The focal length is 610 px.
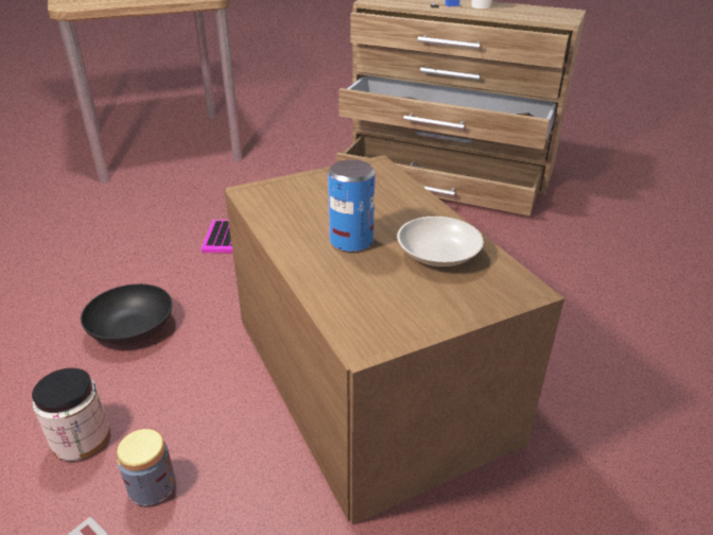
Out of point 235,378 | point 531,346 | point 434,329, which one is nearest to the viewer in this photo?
point 434,329

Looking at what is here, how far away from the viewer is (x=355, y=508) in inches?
33.52

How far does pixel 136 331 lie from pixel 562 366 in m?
0.819

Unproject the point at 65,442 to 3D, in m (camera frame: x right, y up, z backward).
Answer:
(-0.438, -0.262, -0.926)

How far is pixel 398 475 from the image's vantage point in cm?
85.6

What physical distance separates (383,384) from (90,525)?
355 mm

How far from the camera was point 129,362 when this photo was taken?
1.138 m

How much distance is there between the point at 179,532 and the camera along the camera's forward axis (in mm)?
860

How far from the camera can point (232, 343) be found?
1.182m

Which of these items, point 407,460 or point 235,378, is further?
point 235,378

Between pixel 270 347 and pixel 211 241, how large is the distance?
485 mm

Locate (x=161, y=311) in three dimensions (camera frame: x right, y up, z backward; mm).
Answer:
(-391, -89, -1237)

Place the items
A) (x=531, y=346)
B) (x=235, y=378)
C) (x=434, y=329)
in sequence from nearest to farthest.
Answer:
(x=434, y=329) → (x=531, y=346) → (x=235, y=378)

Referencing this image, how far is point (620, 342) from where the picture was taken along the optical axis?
118.8 centimetres

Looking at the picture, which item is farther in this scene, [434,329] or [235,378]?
[235,378]

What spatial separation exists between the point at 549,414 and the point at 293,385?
1.437ft

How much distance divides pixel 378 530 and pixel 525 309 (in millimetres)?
375

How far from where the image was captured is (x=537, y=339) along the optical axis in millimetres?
836

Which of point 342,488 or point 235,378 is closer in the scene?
point 342,488

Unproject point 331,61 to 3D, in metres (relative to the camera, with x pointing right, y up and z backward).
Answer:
(-0.109, 0.908, -2.695)

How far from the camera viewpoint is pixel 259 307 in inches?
41.15

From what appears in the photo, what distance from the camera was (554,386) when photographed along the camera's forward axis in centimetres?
109.0

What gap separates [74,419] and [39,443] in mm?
131
